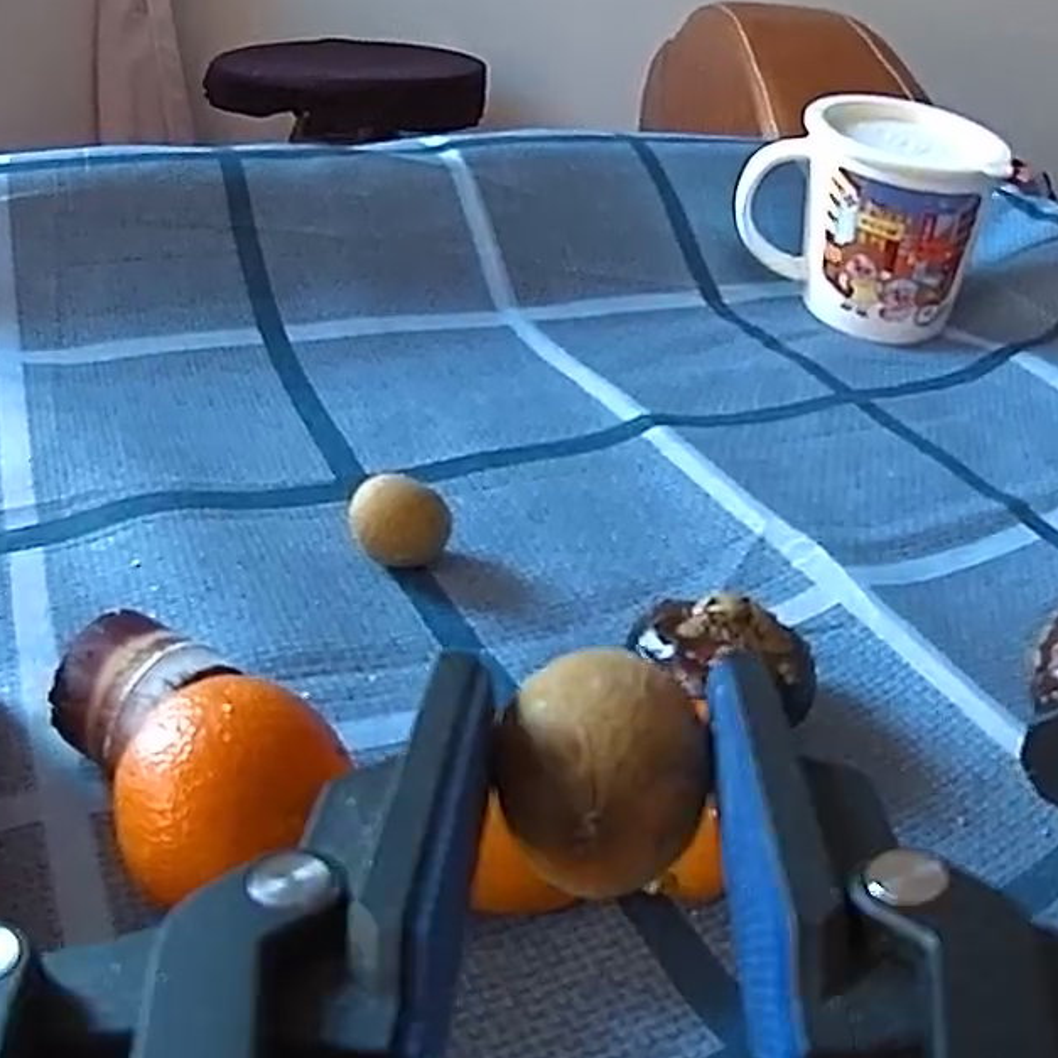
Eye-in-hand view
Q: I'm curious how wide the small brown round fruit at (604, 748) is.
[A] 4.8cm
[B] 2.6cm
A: [B]
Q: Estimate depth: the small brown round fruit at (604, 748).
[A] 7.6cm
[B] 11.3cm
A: [B]
